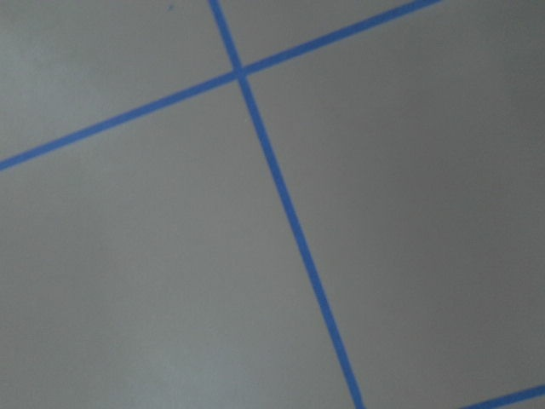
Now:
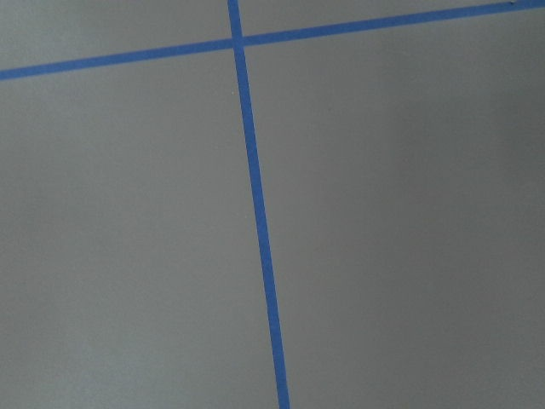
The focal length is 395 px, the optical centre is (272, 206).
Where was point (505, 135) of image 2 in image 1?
[539, 78]
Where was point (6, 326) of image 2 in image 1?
[109, 328]
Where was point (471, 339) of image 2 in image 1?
[532, 278]
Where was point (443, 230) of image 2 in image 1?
[490, 180]
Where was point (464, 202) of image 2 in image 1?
[507, 150]
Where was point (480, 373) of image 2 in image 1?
out of view
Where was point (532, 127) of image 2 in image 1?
out of view
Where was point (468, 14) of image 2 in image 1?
out of view
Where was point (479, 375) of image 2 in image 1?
out of view
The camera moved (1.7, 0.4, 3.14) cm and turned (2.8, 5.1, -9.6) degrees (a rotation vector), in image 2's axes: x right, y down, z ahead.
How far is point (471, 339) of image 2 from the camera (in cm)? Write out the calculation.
In image 1: (532, 278)
Lens distortion: small
With the camera's turn undone = (532, 278) rotated by (-2.8, -5.1, 9.6) degrees = (471, 332)
Disparity in y = 332 - 339 = -7 px, too small to triangulate
Depth by eye ≈ 36.7 cm
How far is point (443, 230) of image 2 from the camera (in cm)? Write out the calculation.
In image 1: (490, 180)
Lens distortion: small
With the camera's turn undone = (490, 180) rotated by (-2.8, -5.1, 9.6) degrees = (446, 232)
Disparity in x = 446 - 443 = 3 px, too small to triangulate
Depth by eye ≈ 36.9 cm
